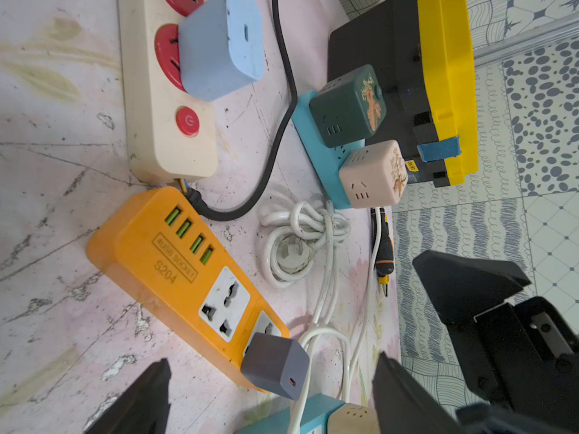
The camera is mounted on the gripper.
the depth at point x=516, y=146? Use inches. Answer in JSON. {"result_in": 26.0}
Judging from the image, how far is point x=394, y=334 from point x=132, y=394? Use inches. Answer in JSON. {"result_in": 25.6}
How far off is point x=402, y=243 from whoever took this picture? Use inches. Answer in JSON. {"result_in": 30.1}
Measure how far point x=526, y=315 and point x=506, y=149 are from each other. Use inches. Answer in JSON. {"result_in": 23.9}
